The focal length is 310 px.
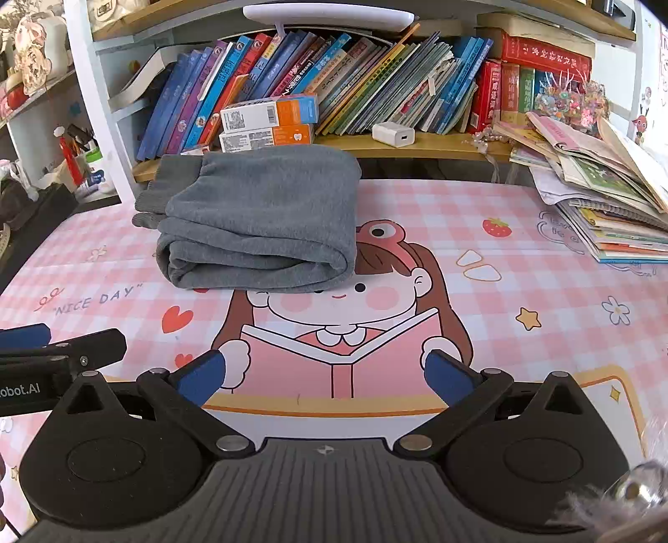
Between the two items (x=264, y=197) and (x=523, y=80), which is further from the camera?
(x=523, y=80)

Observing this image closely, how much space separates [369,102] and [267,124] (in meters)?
0.165

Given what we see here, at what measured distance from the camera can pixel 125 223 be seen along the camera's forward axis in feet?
1.423

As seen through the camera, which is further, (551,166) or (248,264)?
(551,166)

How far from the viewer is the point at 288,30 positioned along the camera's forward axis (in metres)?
0.372

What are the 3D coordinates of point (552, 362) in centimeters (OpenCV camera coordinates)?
(18.6, 6.8, 19.6)

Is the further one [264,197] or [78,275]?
[78,275]

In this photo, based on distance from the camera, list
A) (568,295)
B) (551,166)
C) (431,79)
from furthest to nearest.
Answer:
(431,79), (551,166), (568,295)

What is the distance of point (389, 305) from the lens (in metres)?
0.261

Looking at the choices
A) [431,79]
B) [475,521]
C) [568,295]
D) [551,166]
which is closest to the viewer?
[475,521]

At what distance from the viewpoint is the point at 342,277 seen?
268mm

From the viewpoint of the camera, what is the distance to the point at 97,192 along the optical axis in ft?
1.881

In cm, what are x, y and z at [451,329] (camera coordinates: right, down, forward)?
(10.4, 4.2, 23.6)

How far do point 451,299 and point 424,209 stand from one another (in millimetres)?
152

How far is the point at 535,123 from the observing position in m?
0.340

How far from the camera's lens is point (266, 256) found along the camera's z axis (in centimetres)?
26.9

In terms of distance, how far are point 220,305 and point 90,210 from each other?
1.770 feet

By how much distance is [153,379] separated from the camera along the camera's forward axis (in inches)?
3.19

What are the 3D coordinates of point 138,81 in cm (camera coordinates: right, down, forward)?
(-30.9, -33.0, 37.7)

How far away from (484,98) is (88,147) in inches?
34.66

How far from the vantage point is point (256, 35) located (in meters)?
0.382

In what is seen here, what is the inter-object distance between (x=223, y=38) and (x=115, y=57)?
0.247 metres

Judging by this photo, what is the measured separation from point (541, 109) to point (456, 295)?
39.9 cm
